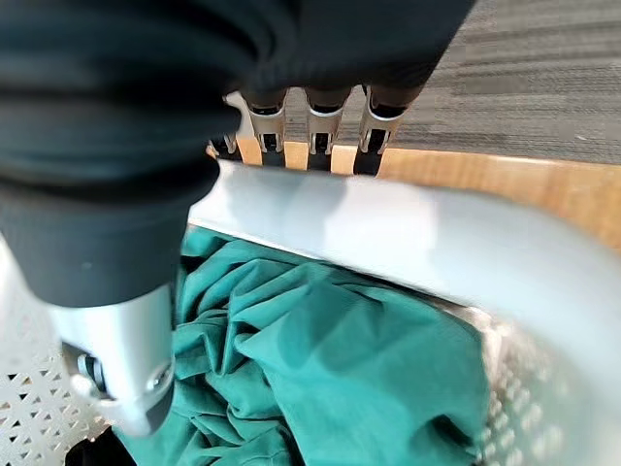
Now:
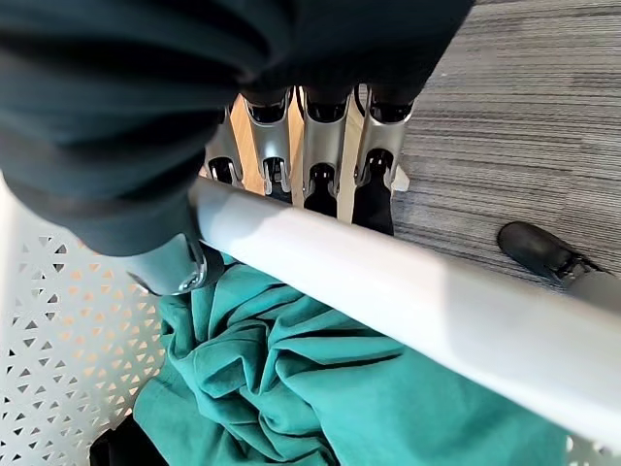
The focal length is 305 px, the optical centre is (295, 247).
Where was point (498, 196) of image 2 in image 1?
out of view
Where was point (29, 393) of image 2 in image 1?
out of view
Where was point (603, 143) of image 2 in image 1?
out of view
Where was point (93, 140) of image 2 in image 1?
on the gripper
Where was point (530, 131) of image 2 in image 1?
out of view
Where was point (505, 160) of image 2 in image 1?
out of view
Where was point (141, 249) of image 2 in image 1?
on the gripper
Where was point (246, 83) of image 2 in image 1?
on the gripper
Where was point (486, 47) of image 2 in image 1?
out of view
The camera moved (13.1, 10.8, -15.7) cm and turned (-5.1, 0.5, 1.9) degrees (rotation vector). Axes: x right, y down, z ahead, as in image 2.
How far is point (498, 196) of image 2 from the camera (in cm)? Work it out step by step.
Match in image 1: out of view, so can't triangulate
Depth ~ 54.0 cm
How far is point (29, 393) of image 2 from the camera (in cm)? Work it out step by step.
Match in image 1: out of view, so can't triangulate
Depth ~ 17.0 cm
